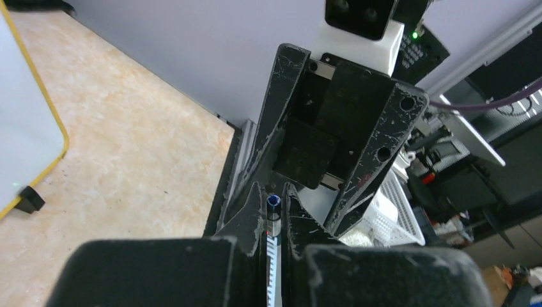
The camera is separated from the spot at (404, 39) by twenty-two centimetres.
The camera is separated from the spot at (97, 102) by forty-eight centimetres.
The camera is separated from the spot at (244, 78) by seventy-one centimetres.
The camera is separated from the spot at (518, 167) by three hundred forty-six centimetres.
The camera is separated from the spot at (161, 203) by forty-five centimetres.
